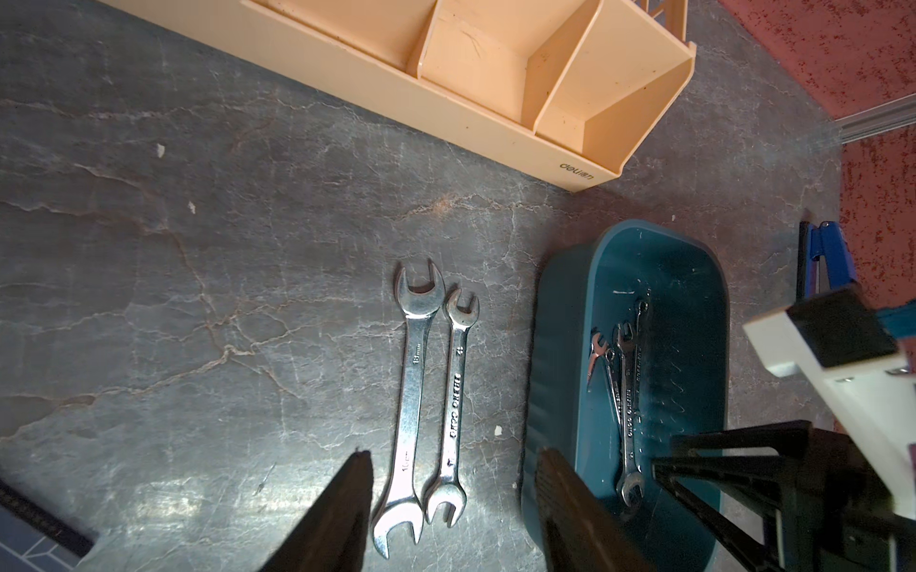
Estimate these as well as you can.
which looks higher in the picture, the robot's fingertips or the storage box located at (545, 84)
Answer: The storage box located at (545, 84) is higher in the picture.
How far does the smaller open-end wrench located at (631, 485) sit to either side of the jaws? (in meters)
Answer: About 0.159m right, I think.
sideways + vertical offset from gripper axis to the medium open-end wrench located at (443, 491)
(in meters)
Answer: Move the gripper 0.007m left and 0.129m down.
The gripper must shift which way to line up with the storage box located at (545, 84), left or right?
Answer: Hmm, right.
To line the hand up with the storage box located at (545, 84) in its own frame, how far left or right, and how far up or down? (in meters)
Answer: Go 0.057m right and 0.102m up.
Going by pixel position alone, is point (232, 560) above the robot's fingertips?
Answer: No.
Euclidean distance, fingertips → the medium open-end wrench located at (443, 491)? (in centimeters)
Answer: Around 14.9cm, I'd say.
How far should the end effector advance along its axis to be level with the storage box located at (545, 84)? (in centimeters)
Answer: It's 17.1cm.
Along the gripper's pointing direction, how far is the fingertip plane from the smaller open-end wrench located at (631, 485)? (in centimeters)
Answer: About 11.8cm along the axis.
